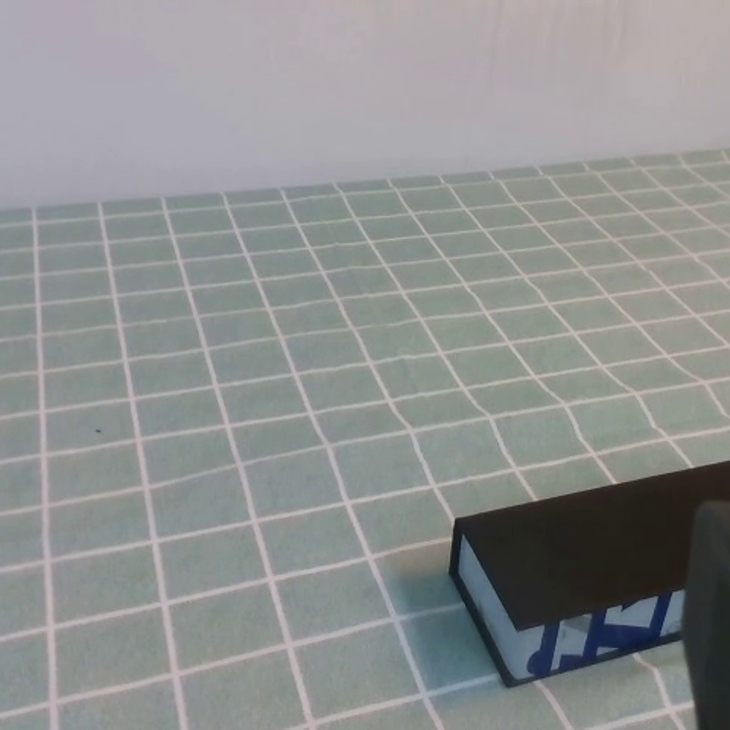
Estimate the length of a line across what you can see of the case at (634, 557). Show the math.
True size: about 7.4 cm
Endpoints: (618, 484), (654, 646)
Size in the image = sqrt((654 - 618)^2 + (646 - 484)^2) = 166 px
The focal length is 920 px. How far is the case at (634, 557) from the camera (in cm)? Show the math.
Depth = focal length * true size / size in the image = 920 * 7.4 / 166 = 41.0 cm
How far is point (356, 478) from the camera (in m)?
0.490
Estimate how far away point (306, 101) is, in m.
0.741
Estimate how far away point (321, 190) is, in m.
0.781
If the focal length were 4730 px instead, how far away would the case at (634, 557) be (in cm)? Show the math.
Depth = focal length * true size / size in the image = 4730 * 7.4 / 166 = 210.9 cm
